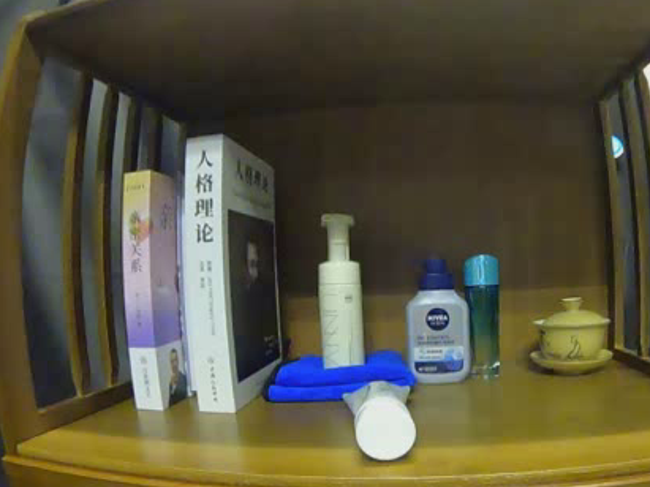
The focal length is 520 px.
Q1. Find the distance between the counter at pixel 559,422 and the white pump bottle at pixel 339,293. Roughly is fine. Tell me briefly.
A1. About 26 cm.

Q2. Need depth of the folded blue cloth at pixel 339,377 from the camera. Roughly is fine. Tell me briefly.
A2. 45 cm from the camera.

Q3. I'm trying to figure out how much farther back the point at 366,147 is than the white tube at pixel 380,422. Any idea? Roughly is fine. Tell me briefly.
A3. 36 cm more distance.

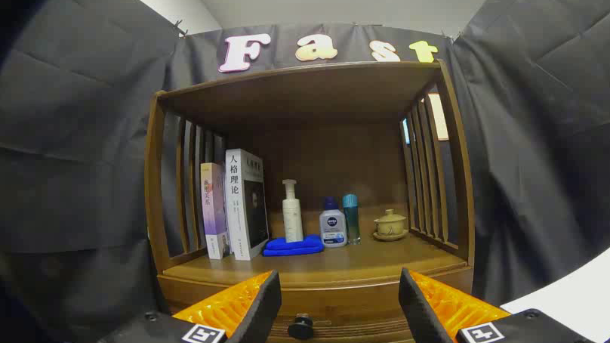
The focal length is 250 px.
Q4. Find the distance between the point at 455,69 and the drawer knob at pixel 300,327. Roughly is fine. Tell me briefly.
A4. About 189 cm.

Q5. Need depth of the point at 394,140 from the camera. Roughly is fine. Tell me briefly.
A5. 69 cm from the camera.

Q6. I'm trying to figure out how much farther back the point at 230,44 is than the wooden cabinet at pixel 315,287. Any idea? Roughly is fine. Tell me briefly.
A6. 114 cm more distance.

